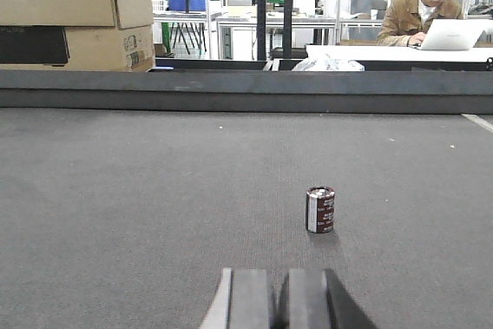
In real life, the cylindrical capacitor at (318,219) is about five centimetres long.
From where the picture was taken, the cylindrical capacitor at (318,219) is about forty-four centimetres away.
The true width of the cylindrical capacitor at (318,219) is three centimetres.
